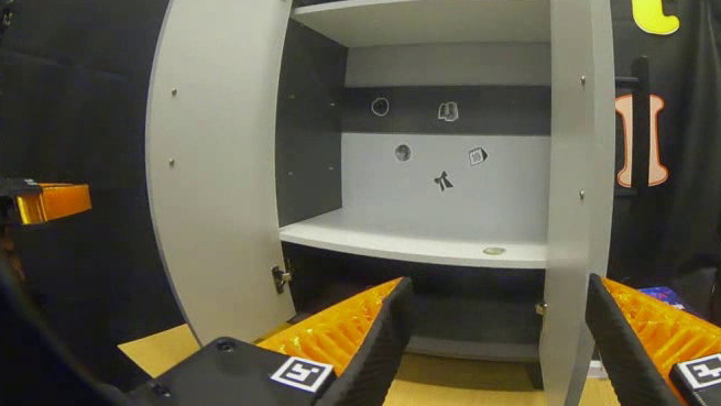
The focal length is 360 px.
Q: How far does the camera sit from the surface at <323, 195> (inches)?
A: 31.1 in
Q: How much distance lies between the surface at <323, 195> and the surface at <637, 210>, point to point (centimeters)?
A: 86.6 cm
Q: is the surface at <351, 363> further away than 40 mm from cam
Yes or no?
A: Yes
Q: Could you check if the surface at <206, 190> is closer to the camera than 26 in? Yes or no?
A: Yes
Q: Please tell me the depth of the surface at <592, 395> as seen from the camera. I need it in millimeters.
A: 462 mm
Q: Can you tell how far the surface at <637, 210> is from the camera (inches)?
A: 31.4 in
